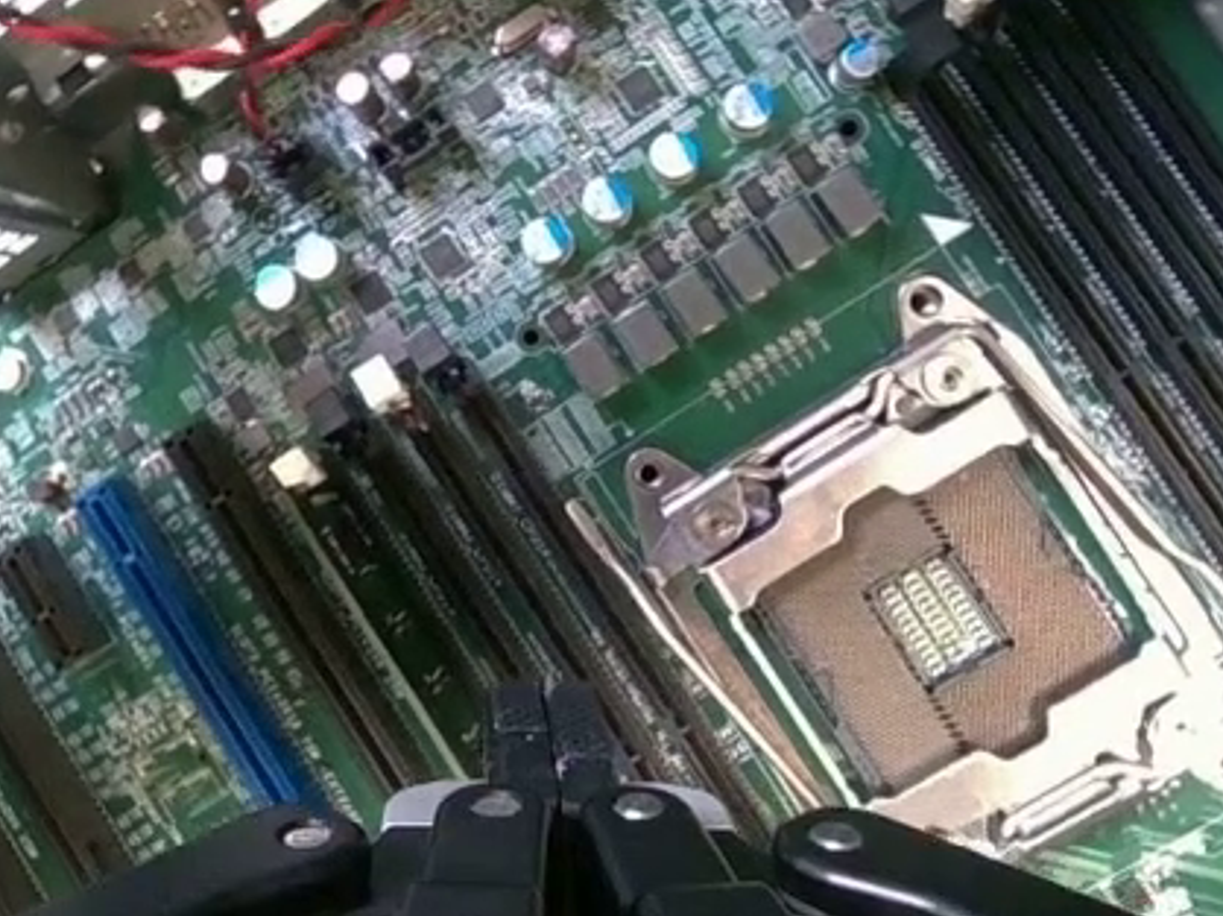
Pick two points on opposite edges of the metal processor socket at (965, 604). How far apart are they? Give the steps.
Real size ~ 6.9 cm
Edges: (800, 742), (1119, 476)
Apparent size = sqrt((1119 - 800)**2 + (742 - 476)**2) = 415 px
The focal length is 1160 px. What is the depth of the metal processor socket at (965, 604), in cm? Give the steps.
Depth = focal length * real size / apparent size = 1160 * 6.9 / 415 = 19.3 cm
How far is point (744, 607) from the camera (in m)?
0.20
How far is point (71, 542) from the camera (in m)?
0.22
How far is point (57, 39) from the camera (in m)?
0.19
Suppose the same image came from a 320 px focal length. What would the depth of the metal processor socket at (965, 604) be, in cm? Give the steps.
Depth = focal length * real size / apparent size = 320 * 6.9 / 415 = 5.3 cm
